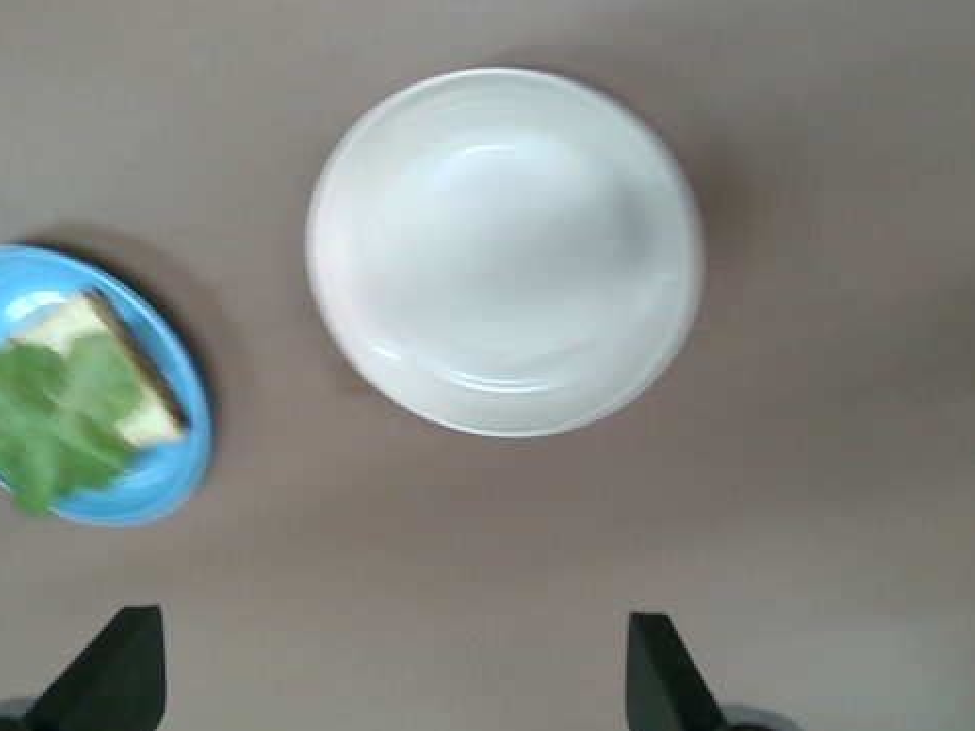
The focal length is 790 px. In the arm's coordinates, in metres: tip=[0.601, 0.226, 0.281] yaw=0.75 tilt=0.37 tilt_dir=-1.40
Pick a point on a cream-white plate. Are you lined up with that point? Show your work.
Cream-white plate: pixel (505, 237)
Spot straight below the gripper: (537, 239)
Error right in the picture ≈ -0.017 m
Error up in the picture ≈ 0.001 m
Picture right, in the arm's axes = (cos(yaw), sin(yaw)) = (cos(0.75), sin(0.75)) = (0.732, 0.682)
Picture up, in the arm's axes = (-sin(yaw), cos(yaw)) = (-0.682, 0.732)
Move = error right × picture right + error up × picture up = -0.017 × (0.732, 0.682) + 0.001 × (-0.682, 0.732) = (-0.013, -0.011) m
Target = tip + move = (0.601, 0.226) + (-0.013, -0.011) = (0.588, 0.215) m
Length of the move = √((-0.013)² + (-0.011)²) = 0.017 m
Lined up (within 0.02 m)? 0.017 < 0.02, so yes
